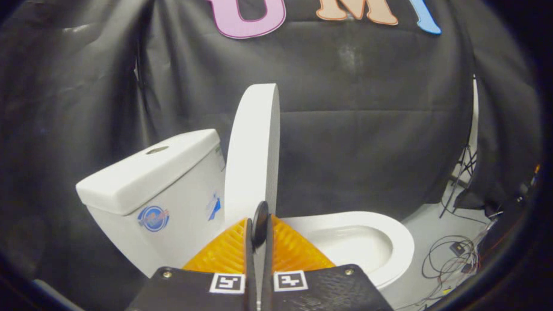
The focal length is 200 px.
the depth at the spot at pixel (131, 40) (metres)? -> Depth: 0.414 m.
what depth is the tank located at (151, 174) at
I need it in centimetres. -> Roughly 21.1 cm.
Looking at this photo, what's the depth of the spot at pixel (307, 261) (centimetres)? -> Maybe 8.8 cm.
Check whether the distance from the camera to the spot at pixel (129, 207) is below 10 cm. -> No.
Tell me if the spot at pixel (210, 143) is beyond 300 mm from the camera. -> Yes.
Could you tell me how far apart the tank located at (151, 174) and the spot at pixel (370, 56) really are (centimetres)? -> roughly 75.4 cm
